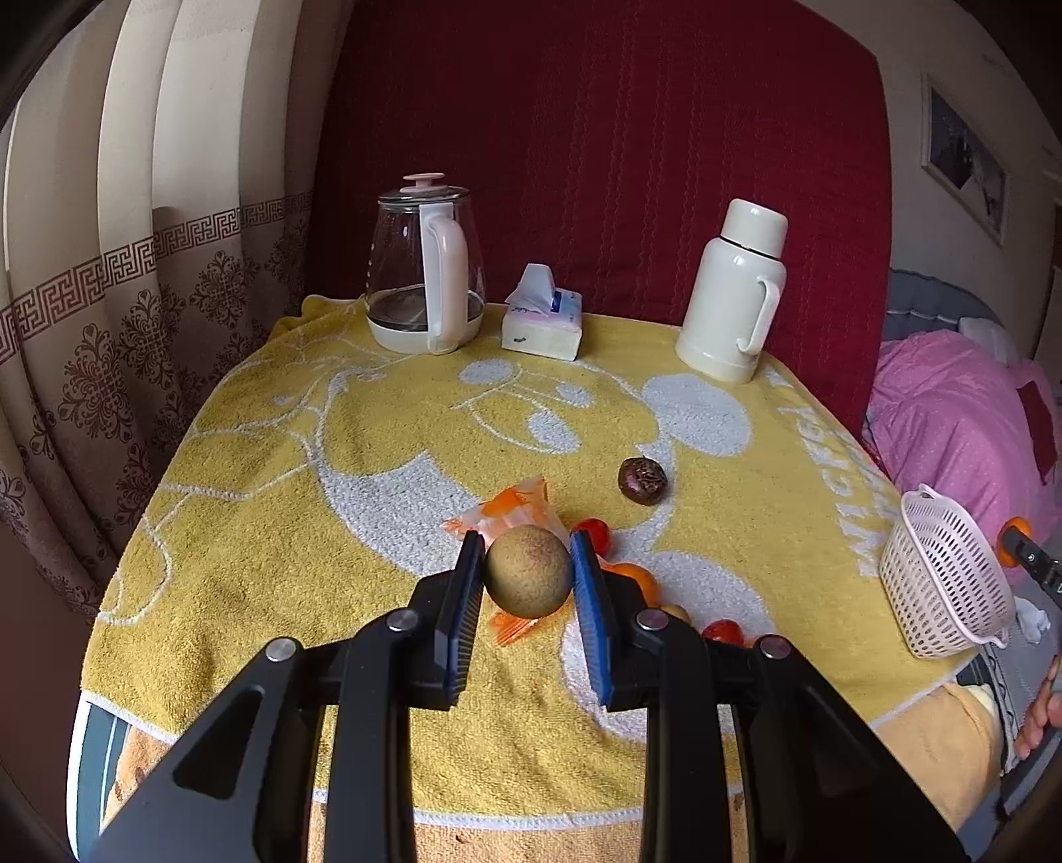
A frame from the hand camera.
Question: Which border of the frame, right or left, lies nearest the yellow towel @ (297, 510)?
Answer: Left.

Question: Suppose the picture is rotated 270 degrees counterclockwise. Is the yellow towel @ (297, 510) then in the top or bottom half?
Answer: Top.

Question: Stretching a string straight from the camera to each, which of the dark wrinkled fruit @ (643, 480) or the round brown fruit @ (529, 564) needs less string?
Answer: The round brown fruit.

